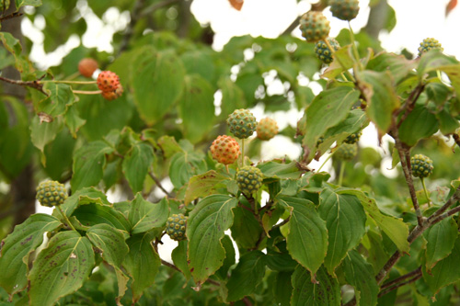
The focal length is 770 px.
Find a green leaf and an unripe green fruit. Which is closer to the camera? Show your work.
Green leaf: pixel (208, 234), depth ~ 48.1 cm
Unripe green fruit: pixel (51, 193), depth ~ 53.1 cm
Depths: 48.1 < 53.1
Closer to the camera: green leaf
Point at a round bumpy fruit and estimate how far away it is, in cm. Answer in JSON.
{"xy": [314, 27], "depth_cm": 46.6}
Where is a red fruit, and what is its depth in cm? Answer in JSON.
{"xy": [224, 150], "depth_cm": 51.4}
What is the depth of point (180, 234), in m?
0.499
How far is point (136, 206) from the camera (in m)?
0.520
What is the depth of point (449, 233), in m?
0.502
